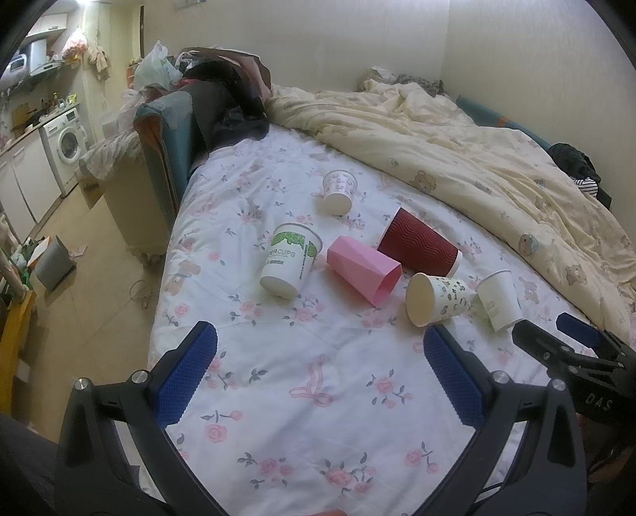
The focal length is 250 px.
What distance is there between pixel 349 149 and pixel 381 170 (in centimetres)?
11.3

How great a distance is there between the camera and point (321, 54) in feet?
3.761

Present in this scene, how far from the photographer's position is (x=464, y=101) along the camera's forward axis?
1131 mm

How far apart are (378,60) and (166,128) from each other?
1.500m

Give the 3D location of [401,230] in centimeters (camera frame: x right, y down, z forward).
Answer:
(12.1, -3.6, 34.8)

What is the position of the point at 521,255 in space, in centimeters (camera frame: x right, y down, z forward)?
(43.6, 0.1, 39.6)

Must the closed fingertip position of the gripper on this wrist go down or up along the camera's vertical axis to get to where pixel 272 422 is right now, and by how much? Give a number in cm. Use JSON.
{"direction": "down", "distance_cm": 13.2}

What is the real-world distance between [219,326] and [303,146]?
0.591 m

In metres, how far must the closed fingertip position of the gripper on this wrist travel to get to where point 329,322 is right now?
0.175

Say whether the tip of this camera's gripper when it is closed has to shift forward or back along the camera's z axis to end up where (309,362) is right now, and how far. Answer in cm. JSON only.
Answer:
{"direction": "forward", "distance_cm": 12.7}

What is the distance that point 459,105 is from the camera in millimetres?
1150

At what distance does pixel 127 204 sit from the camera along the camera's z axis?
63.5cm

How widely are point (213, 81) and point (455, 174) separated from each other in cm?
87.8

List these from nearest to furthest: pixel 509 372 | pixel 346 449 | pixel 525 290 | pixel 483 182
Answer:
pixel 346 449 → pixel 509 372 → pixel 525 290 → pixel 483 182

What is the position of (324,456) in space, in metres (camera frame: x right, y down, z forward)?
(0.005, 0.199, 0.181)

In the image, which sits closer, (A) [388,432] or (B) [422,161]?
(A) [388,432]

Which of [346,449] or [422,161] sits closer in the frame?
[346,449]

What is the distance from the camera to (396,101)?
1.037m

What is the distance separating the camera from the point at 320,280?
346 millimetres

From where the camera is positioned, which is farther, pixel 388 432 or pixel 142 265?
pixel 142 265

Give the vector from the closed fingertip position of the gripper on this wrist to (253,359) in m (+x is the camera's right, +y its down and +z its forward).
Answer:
(-0.075, 0.084, 0.123)

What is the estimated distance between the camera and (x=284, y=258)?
11.62 inches

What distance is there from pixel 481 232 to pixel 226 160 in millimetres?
627

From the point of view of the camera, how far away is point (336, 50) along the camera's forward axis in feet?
3.723

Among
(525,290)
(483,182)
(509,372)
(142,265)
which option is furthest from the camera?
(142,265)

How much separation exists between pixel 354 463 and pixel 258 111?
116.6cm

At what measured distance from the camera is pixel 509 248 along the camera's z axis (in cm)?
41.7
